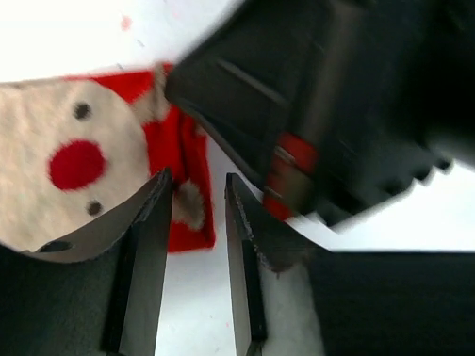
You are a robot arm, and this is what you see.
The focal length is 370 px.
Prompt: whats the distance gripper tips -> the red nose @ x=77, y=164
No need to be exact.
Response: roughly 0.05 meters

